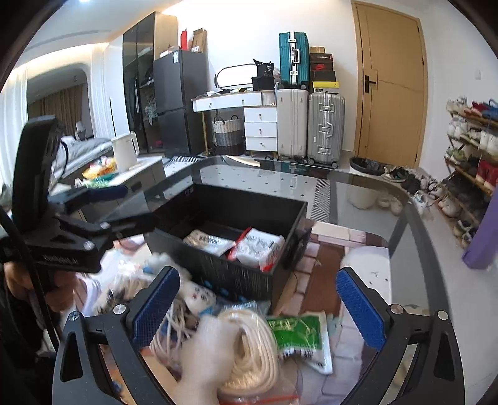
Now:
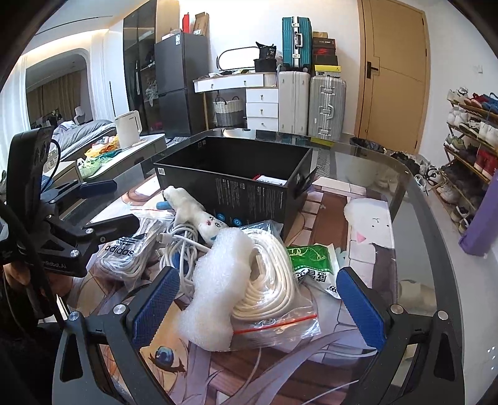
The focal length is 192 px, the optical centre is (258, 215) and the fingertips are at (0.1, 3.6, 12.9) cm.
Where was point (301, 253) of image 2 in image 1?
[290, 325]
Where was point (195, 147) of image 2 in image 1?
[183, 196]
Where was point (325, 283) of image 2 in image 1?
[312, 360]
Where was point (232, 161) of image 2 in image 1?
[222, 210]
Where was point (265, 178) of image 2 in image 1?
[256, 233]
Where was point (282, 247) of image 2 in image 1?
[268, 329]
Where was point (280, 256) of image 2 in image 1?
[264, 340]
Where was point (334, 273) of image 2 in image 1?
[322, 346]
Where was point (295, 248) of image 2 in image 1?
[284, 320]
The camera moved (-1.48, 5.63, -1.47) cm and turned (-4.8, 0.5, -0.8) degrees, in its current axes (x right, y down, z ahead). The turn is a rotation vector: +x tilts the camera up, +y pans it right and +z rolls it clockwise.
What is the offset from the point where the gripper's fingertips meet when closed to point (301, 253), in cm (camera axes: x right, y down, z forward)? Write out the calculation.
In image 1: (290, 325)
Lens distortion: too large to triangulate
Estimated depth ≈ 18.3 cm
Right of the camera = (x - centre x) × depth / focal length = (301 - 258) × 18.3 / 192 = 4.1 cm
Down from the camera = (y - centre y) × depth / focal length = (253 - 215) × 18.3 / 192 = 3.6 cm
From the fingertips = (right, down, depth) - fingertips = (4.1, 3.6, 18.3) - (0.1, 3.6, 12.9) = (4.0, 0.0, 5.4) cm
Would the fingertips close on that exact spot? no
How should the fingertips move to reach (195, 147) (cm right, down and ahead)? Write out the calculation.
In image 1: (183, 196)
Lens distortion: too large to triangulate
Estimated depth ≈ 28.1 cm
Right of the camera ≈ -10.0 cm
Down from the camera ≈ -10.9 cm
From the fingertips = (right, down, depth) - fingertips = (-10.0, -10.9, 28.1) - (0.1, 3.6, 12.9) = (-10.1, -14.5, 15.2) cm
Would the fingertips close on that exact spot? no
